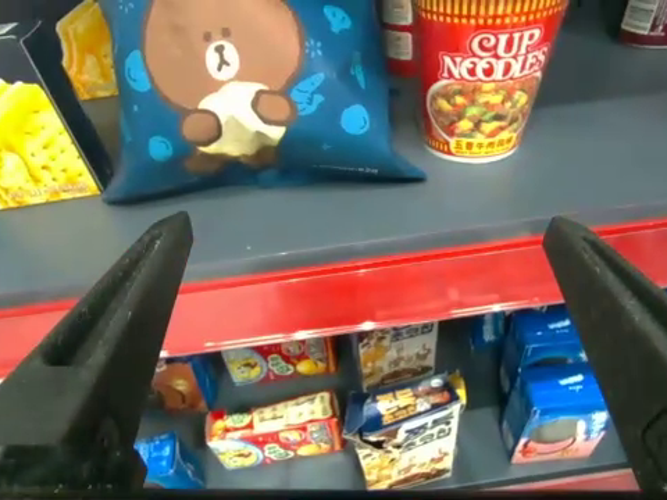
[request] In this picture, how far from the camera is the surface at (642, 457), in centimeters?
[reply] 8.5
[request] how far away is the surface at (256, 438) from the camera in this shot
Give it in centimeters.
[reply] 56.1
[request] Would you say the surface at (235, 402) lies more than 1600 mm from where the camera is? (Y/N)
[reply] N
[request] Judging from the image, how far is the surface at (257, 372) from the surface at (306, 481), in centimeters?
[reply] 16.3
